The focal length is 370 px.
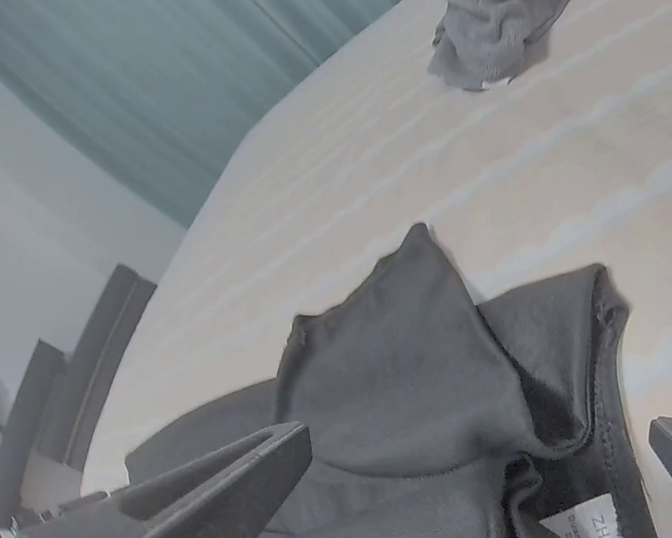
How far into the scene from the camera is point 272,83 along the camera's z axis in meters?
1.716

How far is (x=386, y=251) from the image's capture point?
27.4 centimetres

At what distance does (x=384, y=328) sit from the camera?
0.730 ft

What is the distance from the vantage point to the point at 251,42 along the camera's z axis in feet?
5.184

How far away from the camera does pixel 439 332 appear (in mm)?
186

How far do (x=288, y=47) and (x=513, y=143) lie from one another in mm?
1632

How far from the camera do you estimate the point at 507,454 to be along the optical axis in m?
0.118

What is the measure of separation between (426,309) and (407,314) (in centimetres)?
1.4

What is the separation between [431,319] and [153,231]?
113.56 inches

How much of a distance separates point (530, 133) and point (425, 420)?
190 millimetres

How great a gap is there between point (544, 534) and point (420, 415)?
0.261ft

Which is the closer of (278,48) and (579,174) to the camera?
(579,174)

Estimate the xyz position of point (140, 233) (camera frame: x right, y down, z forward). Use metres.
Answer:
(-1.392, -0.229, 2.670)

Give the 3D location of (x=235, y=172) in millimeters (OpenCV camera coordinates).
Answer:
(-311, -283, 1148)

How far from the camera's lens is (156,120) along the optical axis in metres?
2.089

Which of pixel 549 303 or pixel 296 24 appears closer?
pixel 549 303

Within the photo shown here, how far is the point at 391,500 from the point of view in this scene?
0.526ft

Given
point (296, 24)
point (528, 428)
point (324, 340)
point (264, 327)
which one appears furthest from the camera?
point (296, 24)

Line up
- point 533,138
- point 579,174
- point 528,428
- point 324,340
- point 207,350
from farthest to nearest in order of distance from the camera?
point 207,350 → point 324,340 → point 533,138 → point 579,174 → point 528,428

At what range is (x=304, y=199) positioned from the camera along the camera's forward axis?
0.481 meters

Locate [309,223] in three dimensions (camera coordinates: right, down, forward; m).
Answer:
(-0.030, -0.049, 0.422)

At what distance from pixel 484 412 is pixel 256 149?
1060mm
